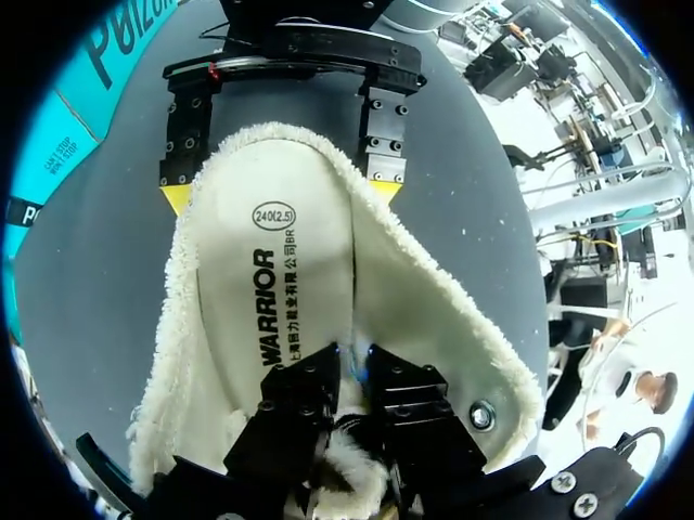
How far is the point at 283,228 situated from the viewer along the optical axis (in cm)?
9.1

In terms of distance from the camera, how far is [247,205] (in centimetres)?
8.5

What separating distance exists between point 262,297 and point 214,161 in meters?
0.061

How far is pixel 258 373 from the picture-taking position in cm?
9.3

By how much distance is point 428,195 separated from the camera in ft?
0.479

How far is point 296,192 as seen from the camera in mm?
90

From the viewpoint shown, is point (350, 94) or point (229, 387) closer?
point (229, 387)

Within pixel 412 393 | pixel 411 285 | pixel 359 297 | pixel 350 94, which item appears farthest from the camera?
pixel 350 94

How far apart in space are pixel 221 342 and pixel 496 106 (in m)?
2.237

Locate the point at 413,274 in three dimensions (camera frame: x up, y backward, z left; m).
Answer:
(-0.003, -0.086, -0.024)

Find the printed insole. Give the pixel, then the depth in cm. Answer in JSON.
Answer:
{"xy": [272, 281], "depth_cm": 9.3}

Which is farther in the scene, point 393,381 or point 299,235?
point 299,235

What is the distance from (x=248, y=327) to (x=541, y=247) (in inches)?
44.83

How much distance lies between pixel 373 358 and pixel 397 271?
0.039 metres

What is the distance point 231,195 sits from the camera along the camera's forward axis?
0.082 m

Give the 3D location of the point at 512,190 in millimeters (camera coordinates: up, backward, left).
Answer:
(75, -178, -159)

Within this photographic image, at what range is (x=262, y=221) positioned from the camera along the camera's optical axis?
0.088 metres

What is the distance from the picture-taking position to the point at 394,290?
9.5 cm
